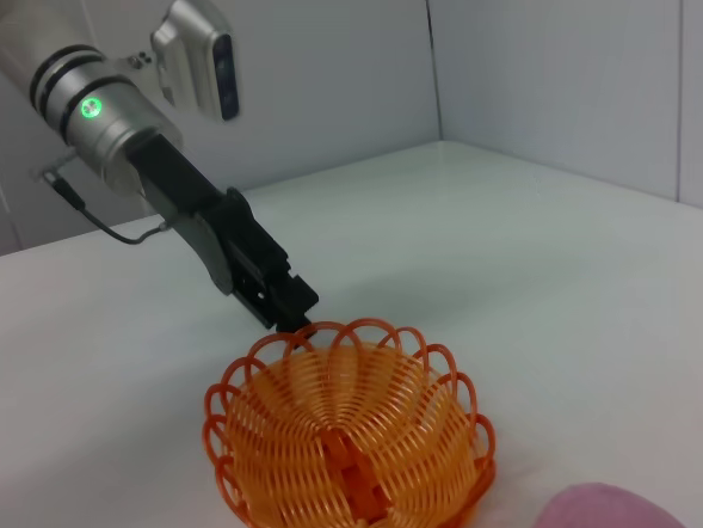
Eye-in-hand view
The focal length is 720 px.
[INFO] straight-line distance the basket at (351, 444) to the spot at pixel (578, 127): 46.7 centimeters.
